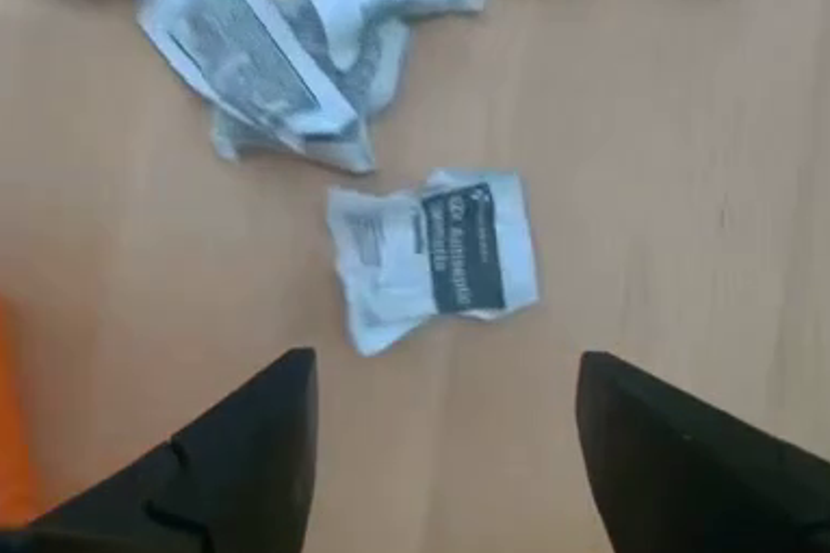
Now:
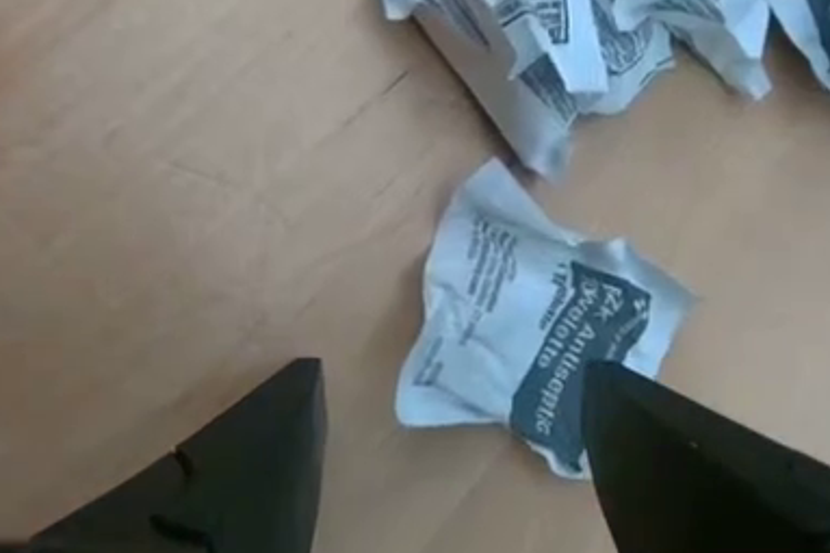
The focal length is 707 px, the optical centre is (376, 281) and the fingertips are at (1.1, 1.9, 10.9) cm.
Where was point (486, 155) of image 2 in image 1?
[328, 188]
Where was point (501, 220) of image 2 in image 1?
[362, 214]
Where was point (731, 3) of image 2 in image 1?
out of view
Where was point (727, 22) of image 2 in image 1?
out of view
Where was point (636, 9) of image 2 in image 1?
[351, 45]
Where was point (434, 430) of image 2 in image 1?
[392, 345]
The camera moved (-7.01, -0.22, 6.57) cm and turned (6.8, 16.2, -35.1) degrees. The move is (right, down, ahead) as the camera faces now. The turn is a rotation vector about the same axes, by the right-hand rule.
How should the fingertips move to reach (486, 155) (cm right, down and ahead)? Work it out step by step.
In image 1: (328, 188)
Lens distortion: small
With the camera's turn undone = (328, 188) rotated by (-6.8, -16.2, 35.1) degrees = (173, 193)
Shift in x = 173 − 486 = -313 px
Pixels from centre = 173 − 376 = -203 px
Depth = (focal length × move right − pixels from centre × move ahead) ÷ shift = (707 × (-7.01) − (-203) × 6.57) ÷ (-313) = (-4956.07 − (-1333.71)) ÷ (-313) = -3622.36 ÷ (-313) = 11.6 cm
Right of the camera = (x − centre x) × depth ÷ focal length = (486 − 376) × 11.6 ÷ 707 = 1.8 cm
Down from the camera = (y − centre y) × depth ÷ focal length = (155 − 281) × 11.6 ÷ 707 = -2.1 cm
Offset = (right, down, depth) − fingertips = (1.8, -2.1, 11.6) − (1.1, 1.9, 10.9) = (0.7, -4.0, 0.7) cm
Between the fingers? no
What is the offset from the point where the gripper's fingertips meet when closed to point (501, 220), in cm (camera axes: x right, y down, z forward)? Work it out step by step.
In image 1: (362, 214)
Lens distortion: small
With the camera's turn undone = (362, 214) rotated by (-6.8, -16.2, 35.1) degrees = (187, 236)
Shift in x = 187 − 501 = -314 px
Pixels from centre = 187 − 376 = -189 px
Depth = (focal length × move right − pixels from centre × move ahead) ÷ shift = (707 × (-7.01) − (-189) × 6.57) ÷ (-314) = (-4956.07 − (-1241.73)) ÷ (-314) = -3714.34 ÷ (-314) = 11.8 cm
Right of the camera = (x − centre x) × depth ÷ focal length = (501 − 376) × 11.8 ÷ 707 = 2.1 cm
Down from the camera = (y − centre y) × depth ÷ focal length = (220 − 281) × 11.8 ÷ 707 = -1.0 cm
Offset = (right, down, depth) − fingertips = (2.1, -1.0, 11.8) − (1.1, 1.9, 10.9) = (1.0, -2.9, 0.9) cm
Between the fingers? no
